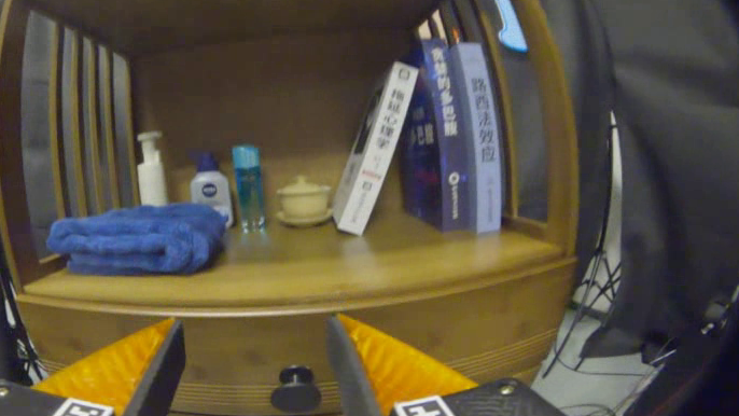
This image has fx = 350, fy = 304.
Tell which is farther away: the spot at (382,386) or the countertop at (340,260).

The countertop at (340,260)

Distance of the spot at (419,172) from camera < 250 mm? Reply YES or NO.

NO

farther from camera: the spot at (124,40) or the spot at (3,47)?

The spot at (124,40)

